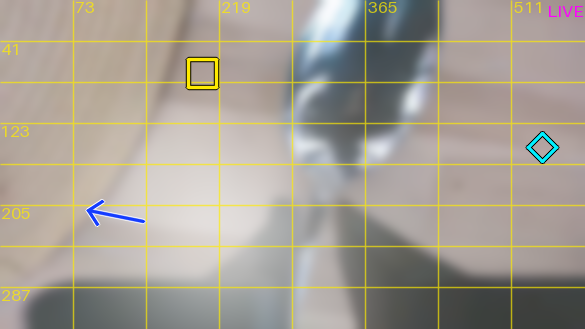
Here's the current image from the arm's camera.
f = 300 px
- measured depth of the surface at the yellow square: 9.2 centimetres
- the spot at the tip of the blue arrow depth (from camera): 10.2 centimetres
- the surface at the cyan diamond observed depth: 9.9 centimetres
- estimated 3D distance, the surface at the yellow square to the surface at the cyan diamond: 11.5 centimetres
